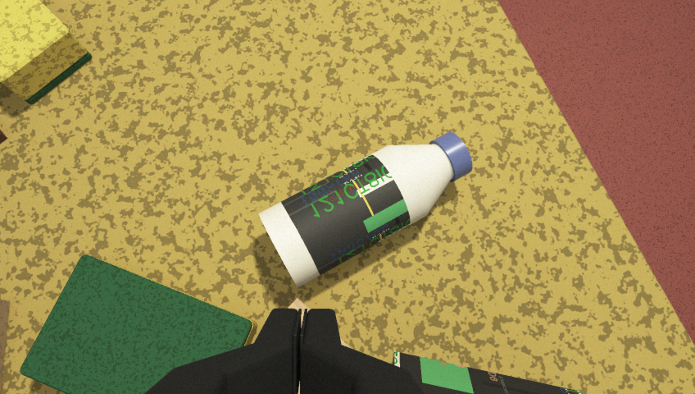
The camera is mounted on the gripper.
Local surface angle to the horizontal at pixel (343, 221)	19°
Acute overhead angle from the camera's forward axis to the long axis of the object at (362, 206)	57°
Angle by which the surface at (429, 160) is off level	26°
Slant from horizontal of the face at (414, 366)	58°
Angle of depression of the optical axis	74°
